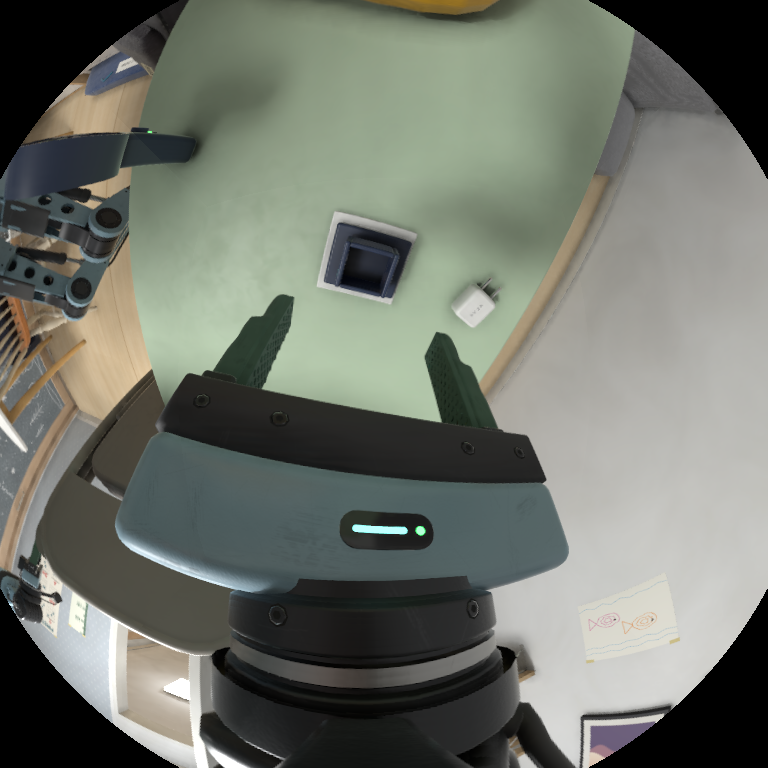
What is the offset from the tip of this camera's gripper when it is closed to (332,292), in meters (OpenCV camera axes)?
(-0.048, -0.073, 0.139)

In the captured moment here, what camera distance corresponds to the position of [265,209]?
21.4 centimetres

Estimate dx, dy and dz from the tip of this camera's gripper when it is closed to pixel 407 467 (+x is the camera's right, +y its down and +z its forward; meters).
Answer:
(0.017, 0.052, -0.090)

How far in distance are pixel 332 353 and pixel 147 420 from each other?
43.4 cm

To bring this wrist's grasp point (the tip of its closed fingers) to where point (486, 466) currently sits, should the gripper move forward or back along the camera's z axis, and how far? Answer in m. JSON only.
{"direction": "back", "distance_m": 0.082}

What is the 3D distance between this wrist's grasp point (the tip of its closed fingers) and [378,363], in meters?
0.21

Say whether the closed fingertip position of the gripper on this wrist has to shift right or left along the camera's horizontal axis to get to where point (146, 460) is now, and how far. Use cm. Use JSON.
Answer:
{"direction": "left", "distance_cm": 3.7}

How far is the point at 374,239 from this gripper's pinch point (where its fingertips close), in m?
0.14

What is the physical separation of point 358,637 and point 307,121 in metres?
0.33

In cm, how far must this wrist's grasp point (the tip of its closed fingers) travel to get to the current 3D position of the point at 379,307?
16.6

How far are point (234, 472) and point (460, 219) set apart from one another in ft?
0.96

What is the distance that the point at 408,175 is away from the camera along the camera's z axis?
0.20 m

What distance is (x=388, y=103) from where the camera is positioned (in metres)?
0.15

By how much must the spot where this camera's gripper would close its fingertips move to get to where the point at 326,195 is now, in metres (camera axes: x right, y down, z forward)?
(-0.046, -0.157, 0.064)

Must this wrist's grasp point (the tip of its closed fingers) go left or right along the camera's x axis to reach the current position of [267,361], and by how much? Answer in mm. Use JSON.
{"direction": "left", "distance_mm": 38}

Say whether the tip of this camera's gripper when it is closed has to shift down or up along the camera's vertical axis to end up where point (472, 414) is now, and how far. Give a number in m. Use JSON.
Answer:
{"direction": "down", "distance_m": 0.045}

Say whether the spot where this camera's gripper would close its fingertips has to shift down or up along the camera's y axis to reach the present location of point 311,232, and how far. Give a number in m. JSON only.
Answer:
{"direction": "up", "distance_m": 0.127}

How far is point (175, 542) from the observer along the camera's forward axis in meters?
0.03

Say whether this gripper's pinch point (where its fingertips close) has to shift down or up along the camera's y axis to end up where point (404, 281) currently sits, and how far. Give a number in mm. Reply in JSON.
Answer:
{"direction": "up", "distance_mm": 84}

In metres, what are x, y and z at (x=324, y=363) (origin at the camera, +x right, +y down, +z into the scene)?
(-0.082, -0.028, 0.356)
